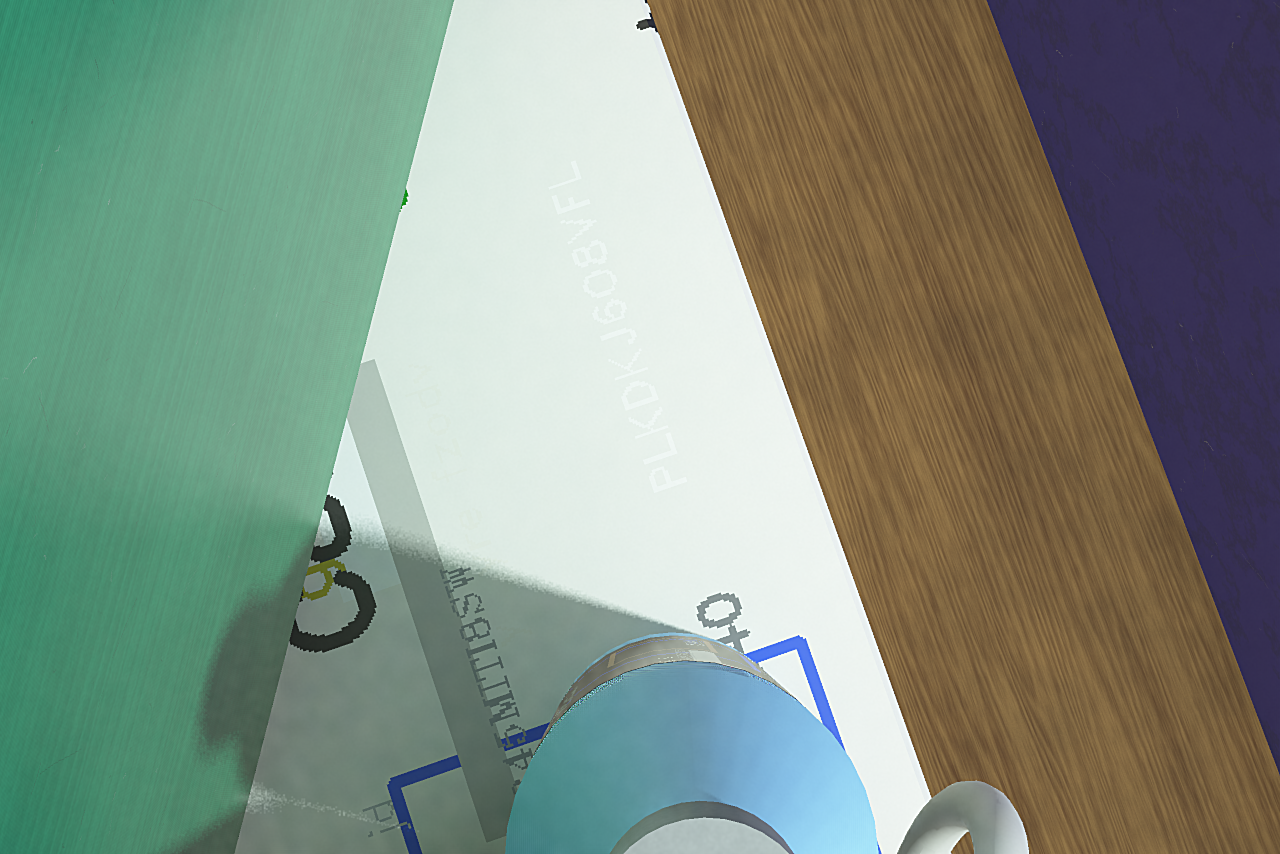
larger camera distance the spot at pixel [1105, 296] or the spot at pixel [345, 57] = spot at pixel [1105, 296]
proximity winner the spot at pixel [171, 688] vs the spot at pixel [899, 316] = spot at pixel [171, 688]
the spot at pixel [1043, 553] range from camera (cm) = 102
nearer item, the spot at pixel [977, 818] vs the spot at pixel [511, 845] = spot at pixel [511, 845]
